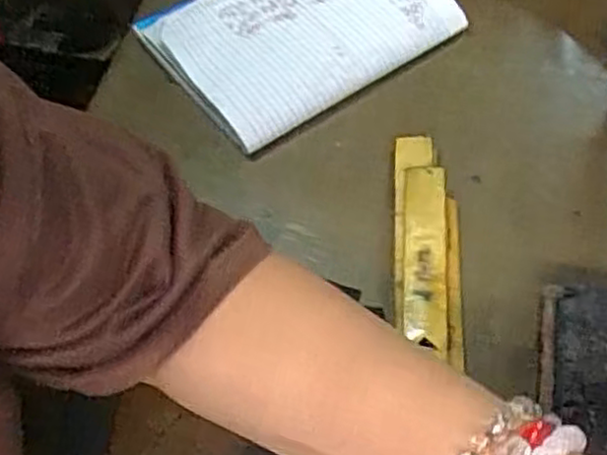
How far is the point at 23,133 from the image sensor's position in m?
0.283

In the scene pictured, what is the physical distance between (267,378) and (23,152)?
5.22 inches

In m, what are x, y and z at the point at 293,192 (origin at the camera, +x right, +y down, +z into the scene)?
(-0.007, -0.023, 0.477)

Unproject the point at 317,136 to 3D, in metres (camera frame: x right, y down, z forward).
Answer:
(0.010, -0.063, 0.492)

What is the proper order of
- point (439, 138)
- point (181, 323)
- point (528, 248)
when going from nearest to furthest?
point (181, 323), point (528, 248), point (439, 138)

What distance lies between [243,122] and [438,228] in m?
0.160

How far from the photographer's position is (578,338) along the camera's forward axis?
353 mm

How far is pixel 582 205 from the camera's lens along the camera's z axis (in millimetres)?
450

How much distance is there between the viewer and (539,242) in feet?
1.440

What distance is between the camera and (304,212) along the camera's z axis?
46.6cm

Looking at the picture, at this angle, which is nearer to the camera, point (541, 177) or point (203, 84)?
point (541, 177)

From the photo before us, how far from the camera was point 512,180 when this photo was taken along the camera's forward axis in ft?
1.527

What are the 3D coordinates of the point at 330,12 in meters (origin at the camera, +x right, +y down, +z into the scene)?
(0.021, -0.164, 0.541)

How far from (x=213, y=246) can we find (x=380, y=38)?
26.9 cm

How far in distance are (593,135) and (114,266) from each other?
1.093 feet

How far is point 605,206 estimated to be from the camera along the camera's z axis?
1.464 feet

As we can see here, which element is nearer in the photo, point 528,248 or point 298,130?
point 528,248

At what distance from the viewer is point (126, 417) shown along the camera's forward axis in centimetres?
40.7

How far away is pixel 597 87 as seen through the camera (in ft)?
1.637

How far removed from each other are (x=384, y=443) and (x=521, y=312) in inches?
6.73

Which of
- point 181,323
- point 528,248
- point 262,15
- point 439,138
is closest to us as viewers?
point 181,323

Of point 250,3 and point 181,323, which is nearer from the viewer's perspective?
point 181,323
